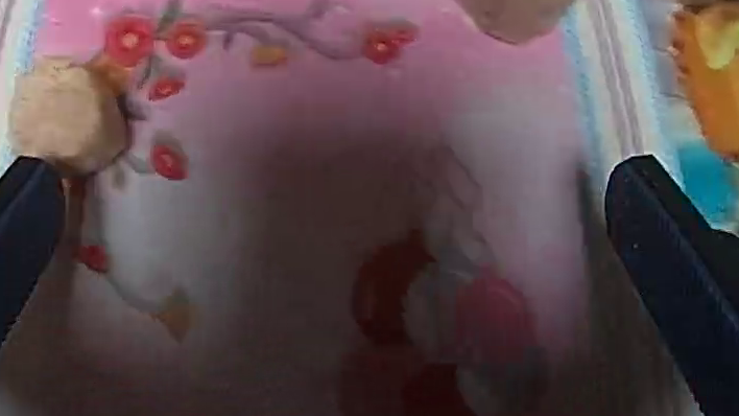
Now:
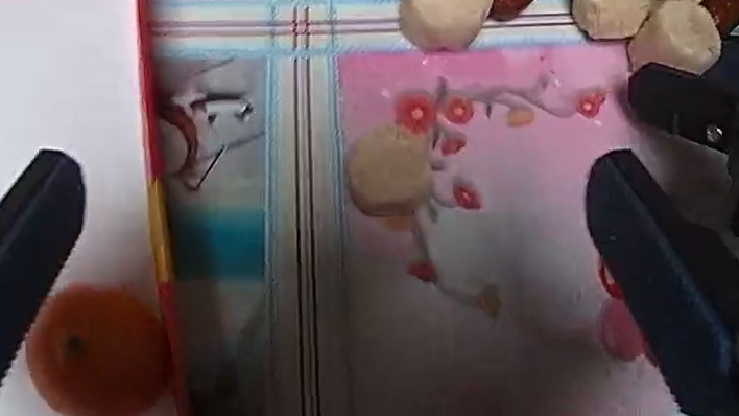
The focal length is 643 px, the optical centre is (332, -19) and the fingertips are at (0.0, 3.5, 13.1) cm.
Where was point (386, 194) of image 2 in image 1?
[34, 146]
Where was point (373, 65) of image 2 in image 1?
out of view
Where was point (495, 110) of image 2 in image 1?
[237, 42]
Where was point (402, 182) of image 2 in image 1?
[52, 132]
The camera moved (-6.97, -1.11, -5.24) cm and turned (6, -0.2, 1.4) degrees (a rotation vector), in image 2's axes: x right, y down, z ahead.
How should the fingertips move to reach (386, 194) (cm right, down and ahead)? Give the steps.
Same point in image 1: (34, 146)
Lens distortion: significant, but it mostly cancels in the depth
Without the rotation = (34, 146) rotated by (-6, 0.2, -1.4) degrees = (32, 227)
Disparity in x = 32 - 386 = -354 px
Pixels from centre = 32 - 332 = -300 px
Depth = (focal length × move right - pixels from centre × move ahead) / disparity = (643 × (-6.97) - (-300) × (-5.24)) / (-354) = (-4481.71 - 1572) / (-354) = -6053.71 / (-354) = 17.1 cm
Right of the camera ≈ 1.5 cm
Down from the camera ≈ 5.9 cm
From the fingertips = (right, down, depth) - fingertips = (1.5, 5.9, 17.1) - (0.0, 3.5, 13.1) = (1.5, 2.4, 4.0) cm
If I closed now, would that point be between the fingertips? no
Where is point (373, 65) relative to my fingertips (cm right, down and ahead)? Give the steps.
Same point in image 1: out of view, so can't triangulate
Depth by eye ≈ 19.9 cm
Right of the camera = (x - centre x) × depth / focal length = (373 - 332) × 19.9 / 643 = 1.3 cm
Down from the camera = (y - centre y) × depth / focal length = (65 - (-19)) × 19.9 / 643 = 2.6 cm
From the fingertips = (right, down, depth) - fingertips = (1.3, 2.6, 19.9) - (0.0, 3.5, 13.1) = (1.3, -0.9, 6.8) cm
If I closed now, would that point be between the fingertips? no
